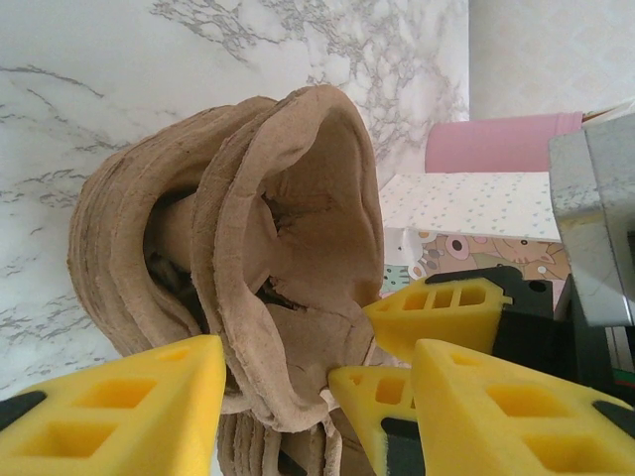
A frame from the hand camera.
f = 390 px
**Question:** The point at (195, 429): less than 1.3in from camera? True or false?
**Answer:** False

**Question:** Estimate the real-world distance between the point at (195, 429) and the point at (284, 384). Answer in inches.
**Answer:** Roughly 1.5in.

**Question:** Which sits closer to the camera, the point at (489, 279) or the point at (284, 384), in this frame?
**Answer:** The point at (284, 384) is closest.

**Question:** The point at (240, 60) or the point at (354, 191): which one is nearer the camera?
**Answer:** It looks like the point at (354, 191) is nearer.

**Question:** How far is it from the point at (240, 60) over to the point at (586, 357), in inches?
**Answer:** Looks like 8.3in.

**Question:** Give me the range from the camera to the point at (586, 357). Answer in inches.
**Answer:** 4.5in, roughly.

